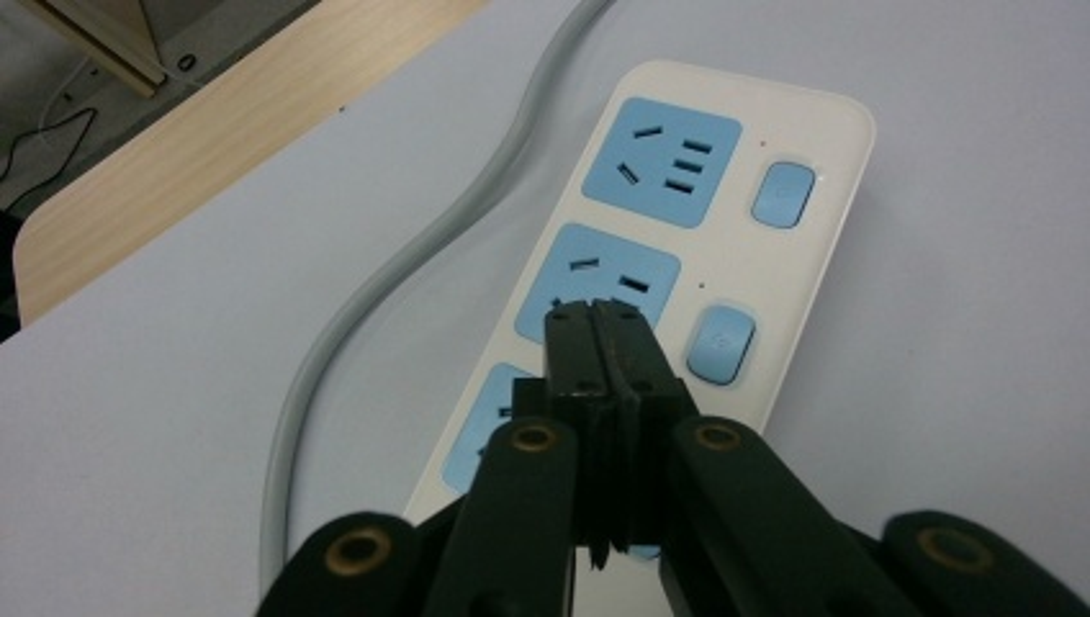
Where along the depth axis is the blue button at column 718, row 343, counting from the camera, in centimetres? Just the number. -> 13.1
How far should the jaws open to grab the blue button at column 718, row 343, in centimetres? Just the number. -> 1.2
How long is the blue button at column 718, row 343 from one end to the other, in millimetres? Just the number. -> 18
